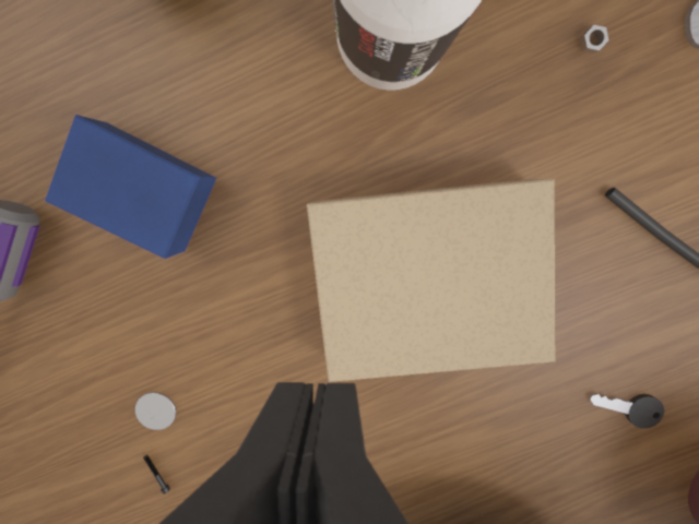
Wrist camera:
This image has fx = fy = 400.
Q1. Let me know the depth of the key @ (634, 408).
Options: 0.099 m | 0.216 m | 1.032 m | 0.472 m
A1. 0.216 m

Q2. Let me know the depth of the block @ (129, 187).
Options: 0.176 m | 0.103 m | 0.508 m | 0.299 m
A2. 0.176 m

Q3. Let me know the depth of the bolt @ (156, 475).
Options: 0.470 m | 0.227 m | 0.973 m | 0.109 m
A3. 0.227 m

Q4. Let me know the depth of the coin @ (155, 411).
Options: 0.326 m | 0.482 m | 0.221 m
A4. 0.221 m

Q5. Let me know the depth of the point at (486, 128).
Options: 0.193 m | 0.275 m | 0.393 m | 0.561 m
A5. 0.193 m

